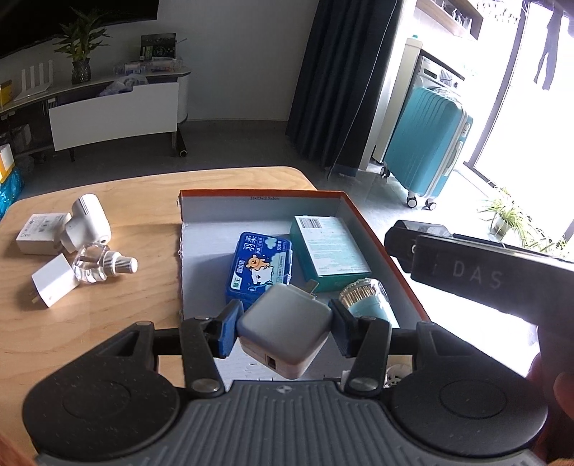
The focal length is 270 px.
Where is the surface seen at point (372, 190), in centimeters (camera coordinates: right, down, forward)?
(44.3, -28.8, 131.5)

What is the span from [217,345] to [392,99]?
1661 mm

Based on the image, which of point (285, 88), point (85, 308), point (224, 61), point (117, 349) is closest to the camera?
point (117, 349)

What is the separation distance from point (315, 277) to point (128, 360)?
21.5 centimetres

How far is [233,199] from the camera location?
322 mm

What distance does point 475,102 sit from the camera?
5.858 ft

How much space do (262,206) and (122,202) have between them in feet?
0.676

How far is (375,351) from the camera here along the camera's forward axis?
3.02 inches

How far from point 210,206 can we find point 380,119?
4.009 feet

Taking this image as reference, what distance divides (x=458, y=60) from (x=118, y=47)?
2701 mm

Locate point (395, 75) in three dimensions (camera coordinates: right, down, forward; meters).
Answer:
(0.538, -0.848, 1.048)

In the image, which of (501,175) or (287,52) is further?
(501,175)

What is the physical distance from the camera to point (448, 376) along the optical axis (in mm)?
57

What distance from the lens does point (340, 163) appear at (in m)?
1.261

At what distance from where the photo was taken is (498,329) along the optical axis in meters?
0.839

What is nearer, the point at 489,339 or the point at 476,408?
the point at 476,408

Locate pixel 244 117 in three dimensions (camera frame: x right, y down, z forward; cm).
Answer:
(-25.3, -78.6, 149.0)

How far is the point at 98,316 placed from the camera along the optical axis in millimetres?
208

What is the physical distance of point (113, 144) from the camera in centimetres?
118.1

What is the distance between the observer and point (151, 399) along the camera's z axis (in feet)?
0.166

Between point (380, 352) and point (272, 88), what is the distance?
164.3 centimetres

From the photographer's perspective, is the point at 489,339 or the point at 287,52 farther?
the point at 287,52

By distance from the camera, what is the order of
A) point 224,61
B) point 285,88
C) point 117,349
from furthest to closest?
point 285,88 → point 224,61 → point 117,349
